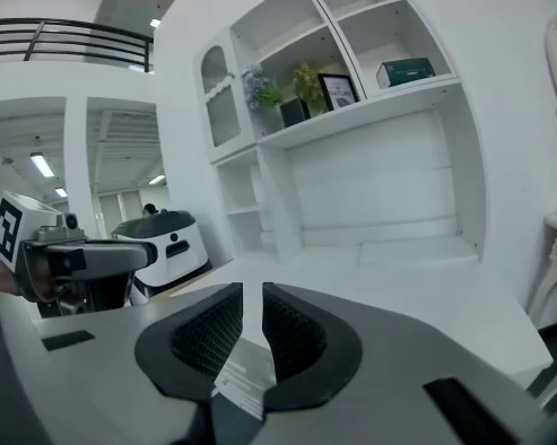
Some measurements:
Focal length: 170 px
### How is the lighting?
The scene is lit by ceiling lights and has a cool, slightly dull tone.

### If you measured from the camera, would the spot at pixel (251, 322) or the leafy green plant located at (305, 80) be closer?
the spot at pixel (251, 322)

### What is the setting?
It is an indoor space with white walls, built-in white shelving and a railed upper level.

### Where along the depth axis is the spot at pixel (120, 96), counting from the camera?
1.023 m

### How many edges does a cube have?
Twelve edges

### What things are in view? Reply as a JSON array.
["gripper jaws", "white shelving unit", "potted plants", "framed sign", "dark green box", "white machine with a dark top", "robot arm part with a black-and-white marker", "ceiling lights", "black railing"]

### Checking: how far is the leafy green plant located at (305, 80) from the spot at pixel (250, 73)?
0.227 m

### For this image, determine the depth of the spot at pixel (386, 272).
0.492 m

